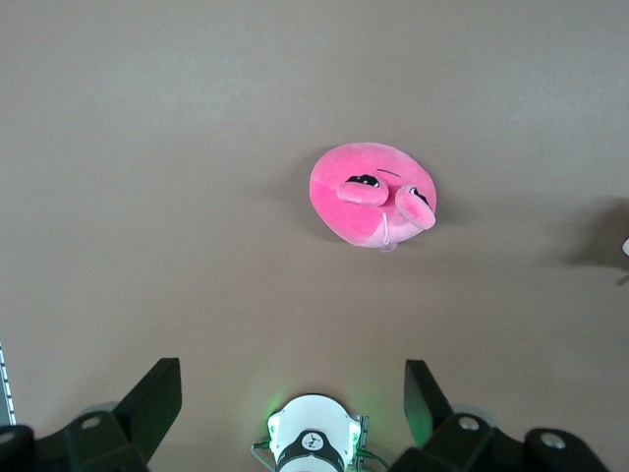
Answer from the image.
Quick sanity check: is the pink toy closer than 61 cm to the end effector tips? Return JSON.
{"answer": true}
